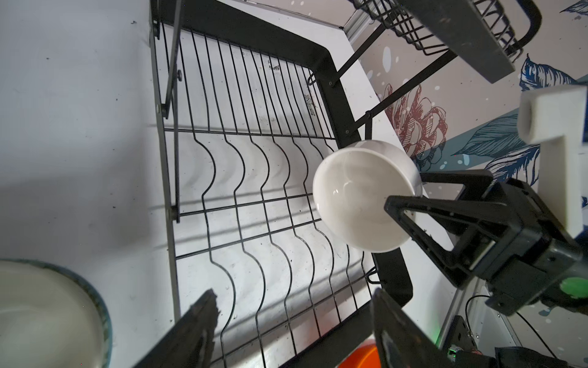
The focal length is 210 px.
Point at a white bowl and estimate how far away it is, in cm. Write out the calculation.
Location: (370, 170)
Endpoints: (351, 245), (380, 141)
Span in the image = √((380 - 351)² + (245 - 141)²) = 108 px
Physical span ≈ 10.9 cm
Distance from the camera = focal length × physical span / span in the image = 210 × 10.9 / 108 = 21.2 cm
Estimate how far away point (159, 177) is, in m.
0.225
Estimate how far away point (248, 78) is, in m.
0.320
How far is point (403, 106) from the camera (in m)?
0.618
